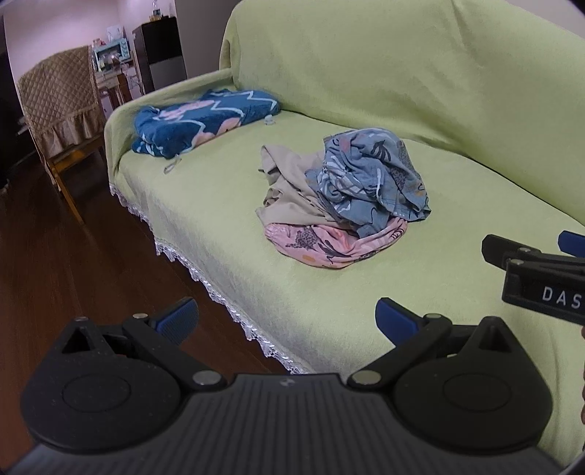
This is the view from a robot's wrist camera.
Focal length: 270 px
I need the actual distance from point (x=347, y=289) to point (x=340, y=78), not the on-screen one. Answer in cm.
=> 64.3 centimetres
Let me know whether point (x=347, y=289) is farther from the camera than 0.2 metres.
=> yes
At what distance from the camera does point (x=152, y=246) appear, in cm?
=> 110.0 centimetres
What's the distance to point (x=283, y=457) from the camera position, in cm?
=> 3.7 centimetres
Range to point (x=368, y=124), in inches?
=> 28.7 inches
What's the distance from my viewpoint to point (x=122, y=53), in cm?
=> 228.7 centimetres
